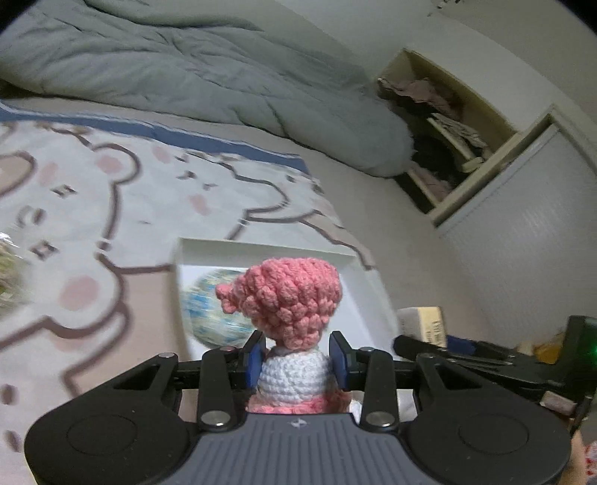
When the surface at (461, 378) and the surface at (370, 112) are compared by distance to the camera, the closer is the surface at (461, 378).
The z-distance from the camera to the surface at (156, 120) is 19.4 in.
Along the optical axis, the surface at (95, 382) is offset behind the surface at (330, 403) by 3.0 in.
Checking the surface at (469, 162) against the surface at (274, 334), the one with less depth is the surface at (274, 334).
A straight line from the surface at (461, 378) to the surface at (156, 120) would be 26.3 in long.
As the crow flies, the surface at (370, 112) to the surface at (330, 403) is 48.0 in.
